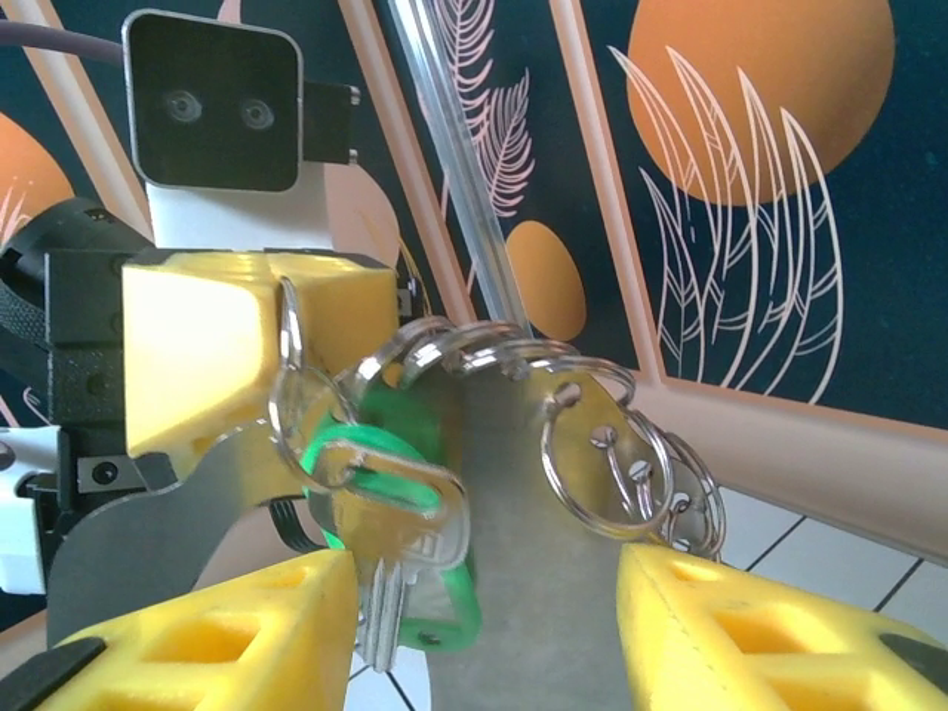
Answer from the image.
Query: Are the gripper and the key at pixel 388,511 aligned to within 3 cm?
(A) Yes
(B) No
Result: A
